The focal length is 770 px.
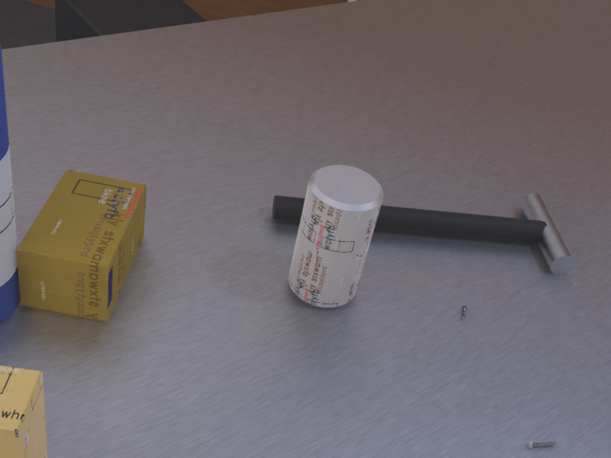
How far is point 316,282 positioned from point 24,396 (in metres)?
0.348

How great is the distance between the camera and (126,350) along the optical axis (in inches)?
25.05

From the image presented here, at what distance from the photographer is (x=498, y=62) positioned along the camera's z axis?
1.218 m

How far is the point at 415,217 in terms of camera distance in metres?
0.814

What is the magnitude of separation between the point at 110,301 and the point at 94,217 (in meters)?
0.073

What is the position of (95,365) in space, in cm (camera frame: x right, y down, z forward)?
(-16.9, 11.0, 61.9)

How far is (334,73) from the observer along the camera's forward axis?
3.581 ft

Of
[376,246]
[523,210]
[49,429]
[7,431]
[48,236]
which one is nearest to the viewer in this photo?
[7,431]

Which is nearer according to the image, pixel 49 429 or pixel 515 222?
pixel 49 429

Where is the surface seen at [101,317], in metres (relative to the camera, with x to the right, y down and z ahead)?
(-0.173, 0.075, 0.654)

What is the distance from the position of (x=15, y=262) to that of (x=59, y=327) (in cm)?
6.6

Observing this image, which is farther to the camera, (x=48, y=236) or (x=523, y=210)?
(x=523, y=210)

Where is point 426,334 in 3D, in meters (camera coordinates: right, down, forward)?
(0.112, 0.098, 0.712)

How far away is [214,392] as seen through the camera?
61.8cm

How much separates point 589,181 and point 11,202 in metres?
0.707

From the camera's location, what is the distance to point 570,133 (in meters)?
1.072

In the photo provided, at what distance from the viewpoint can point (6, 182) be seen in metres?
0.571

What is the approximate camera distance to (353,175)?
67.5cm

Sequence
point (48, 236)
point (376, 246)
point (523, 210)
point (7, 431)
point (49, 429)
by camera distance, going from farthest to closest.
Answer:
point (523, 210)
point (376, 246)
point (48, 236)
point (49, 429)
point (7, 431)

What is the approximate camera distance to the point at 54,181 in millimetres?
793

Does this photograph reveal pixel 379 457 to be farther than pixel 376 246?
No

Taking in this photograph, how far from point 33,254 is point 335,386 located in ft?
0.886

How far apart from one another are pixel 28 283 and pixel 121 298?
0.082 metres
